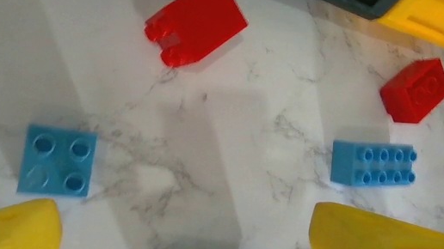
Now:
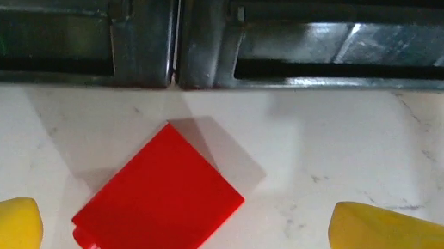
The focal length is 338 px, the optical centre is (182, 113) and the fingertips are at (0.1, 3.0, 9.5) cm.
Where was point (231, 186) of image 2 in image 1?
[241, 15]
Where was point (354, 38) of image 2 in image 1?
out of view
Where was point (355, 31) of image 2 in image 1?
out of view
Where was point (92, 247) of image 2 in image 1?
[164, 34]
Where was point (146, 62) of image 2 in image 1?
out of view
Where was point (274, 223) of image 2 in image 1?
[242, 69]
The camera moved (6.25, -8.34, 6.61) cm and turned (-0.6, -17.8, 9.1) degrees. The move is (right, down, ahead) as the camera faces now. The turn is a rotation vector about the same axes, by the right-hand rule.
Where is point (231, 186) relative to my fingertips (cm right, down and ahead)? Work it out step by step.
Match in image 1: (241, 15)
Lens distortion: small
With the camera's turn undone = (241, 15) rotated by (0.6, 17.8, -9.1) degrees = (340, -17)
Parallax in y = -17 - 186 = -203 px
Pixels from centre = -17 - 113 = -130 px
Depth = (focal length * move down - pixels from centre * move ahead) / parallax = (338 * (-8.34) - (-130) * 6.61) / (-203) = (-2818.92 - (-859.3)) / (-203) = -1959.62 / (-203) = 9.7 cm
Right of the camera = (x - centre x) * depth / focal length = (231 - 182) * 9.7 / 338 = 1.4 cm
Down from the camera = (y - centre y) * depth / focal length = (186 - 113) * 9.7 / 338 = 2.1 cm
Offset = (right, down, depth) - fingertips = (1.4, 2.1, 9.7) - (0.1, 3.0, 9.5) = (1.3, -0.9, 0.2) cm
Between the fingers? maybe
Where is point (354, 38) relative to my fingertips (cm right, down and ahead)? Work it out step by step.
Match in image 1: out of view, so can't triangulate
Depth by eye ≈ 8.7 cm
Right of the camera = (x - centre x) * depth / focal length = (354 - 182) * 8.7 / 338 = 4.4 cm
Down from the camera = (y - centre y) * depth / focal length = (38 - 113) * 8.7 / 338 = -1.9 cm
Offset = (right, down, depth) - fingertips = (4.4, -1.9, 8.7) - (0.1, 3.0, 9.5) = (4.3, -4.9, -0.8) cm
Between the fingers? no
